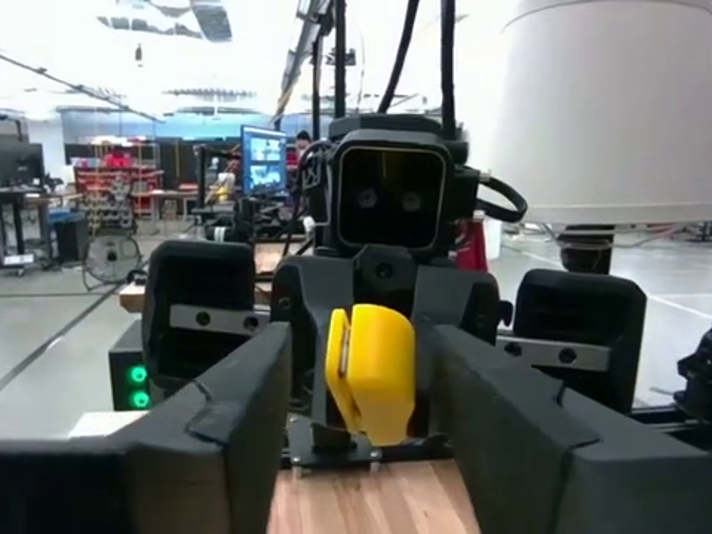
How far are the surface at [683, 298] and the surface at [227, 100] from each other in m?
It comes to 4.77 meters.
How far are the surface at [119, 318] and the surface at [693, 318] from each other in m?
It comes to 4.19 meters.
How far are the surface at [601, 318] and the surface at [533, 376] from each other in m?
It comes to 0.13 meters.
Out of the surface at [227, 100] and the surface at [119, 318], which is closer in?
Should be the surface at [119, 318].
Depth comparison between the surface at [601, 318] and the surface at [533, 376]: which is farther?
It would be the surface at [601, 318].
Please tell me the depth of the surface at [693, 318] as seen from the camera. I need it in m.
It's roughly 3.38 meters from the lens.
